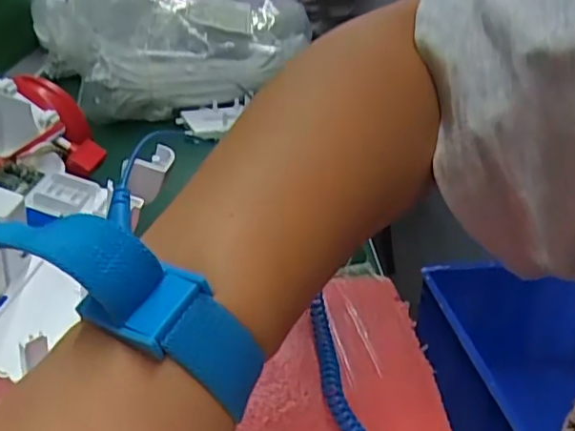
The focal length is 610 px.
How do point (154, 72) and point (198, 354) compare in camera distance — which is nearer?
point (198, 354)

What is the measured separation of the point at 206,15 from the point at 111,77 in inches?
6.44

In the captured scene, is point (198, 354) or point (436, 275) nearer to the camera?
point (198, 354)

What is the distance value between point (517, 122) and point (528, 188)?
26 mm

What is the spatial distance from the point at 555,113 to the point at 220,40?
1.717 ft

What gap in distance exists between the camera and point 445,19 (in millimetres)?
238

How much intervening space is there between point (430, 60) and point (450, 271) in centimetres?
96.7

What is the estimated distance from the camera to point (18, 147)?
420 millimetres

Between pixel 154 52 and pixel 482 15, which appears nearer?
pixel 482 15

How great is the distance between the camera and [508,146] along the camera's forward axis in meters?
0.22

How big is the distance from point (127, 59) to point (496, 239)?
46.9 cm

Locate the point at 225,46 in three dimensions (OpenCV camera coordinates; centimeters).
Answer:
(-6.9, -18.8, 67.4)

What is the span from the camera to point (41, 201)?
378mm

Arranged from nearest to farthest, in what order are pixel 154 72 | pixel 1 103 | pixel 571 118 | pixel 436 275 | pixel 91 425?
1. pixel 91 425
2. pixel 571 118
3. pixel 1 103
4. pixel 154 72
5. pixel 436 275

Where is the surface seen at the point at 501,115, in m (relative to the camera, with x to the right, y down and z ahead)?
(0.077, -0.036, 0.220)

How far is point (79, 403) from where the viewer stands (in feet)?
0.49

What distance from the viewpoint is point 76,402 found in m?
0.15

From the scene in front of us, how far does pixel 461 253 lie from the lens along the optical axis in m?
1.15

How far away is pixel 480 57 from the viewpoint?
0.23m

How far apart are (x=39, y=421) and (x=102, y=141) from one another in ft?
1.67

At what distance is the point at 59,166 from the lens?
422 millimetres

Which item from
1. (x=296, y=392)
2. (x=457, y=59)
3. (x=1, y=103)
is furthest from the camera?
(x=1, y=103)

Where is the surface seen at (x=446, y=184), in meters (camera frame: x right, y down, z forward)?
(0.064, -0.012, 0.243)
